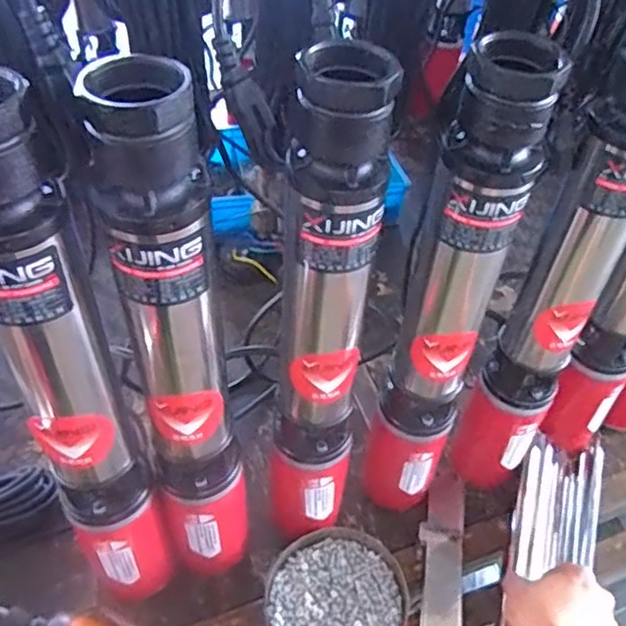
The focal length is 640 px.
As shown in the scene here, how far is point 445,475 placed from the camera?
749mm

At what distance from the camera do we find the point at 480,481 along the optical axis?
738 millimetres

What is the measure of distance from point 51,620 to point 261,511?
0.225m

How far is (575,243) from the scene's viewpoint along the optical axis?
0.516 meters

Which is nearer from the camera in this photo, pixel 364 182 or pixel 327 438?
pixel 364 182

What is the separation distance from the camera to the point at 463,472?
0.746 metres

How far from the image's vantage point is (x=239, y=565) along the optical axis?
667 millimetres

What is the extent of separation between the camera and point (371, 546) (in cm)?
68.1

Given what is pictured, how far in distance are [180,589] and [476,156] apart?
51.8 cm

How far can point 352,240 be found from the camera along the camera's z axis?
0.396 meters

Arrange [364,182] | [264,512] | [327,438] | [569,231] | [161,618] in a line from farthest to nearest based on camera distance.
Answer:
[264,512], [161,618], [327,438], [569,231], [364,182]

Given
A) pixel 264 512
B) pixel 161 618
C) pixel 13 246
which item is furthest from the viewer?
pixel 264 512

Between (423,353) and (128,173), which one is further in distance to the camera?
(423,353)

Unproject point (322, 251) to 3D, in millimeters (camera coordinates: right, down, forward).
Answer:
(6, -39, 402)

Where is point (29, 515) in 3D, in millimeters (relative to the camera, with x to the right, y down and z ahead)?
(-297, 212, 686)

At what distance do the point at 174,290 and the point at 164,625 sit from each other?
0.427 metres

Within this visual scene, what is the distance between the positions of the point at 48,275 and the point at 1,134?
82 mm

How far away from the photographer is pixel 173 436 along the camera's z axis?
0.489 m

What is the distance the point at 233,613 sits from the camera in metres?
0.654

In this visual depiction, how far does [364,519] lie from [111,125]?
559mm

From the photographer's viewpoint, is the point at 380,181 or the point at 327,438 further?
the point at 327,438

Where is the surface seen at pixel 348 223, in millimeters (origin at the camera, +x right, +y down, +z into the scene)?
(21, -54, 384)

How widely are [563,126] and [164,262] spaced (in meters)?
0.300
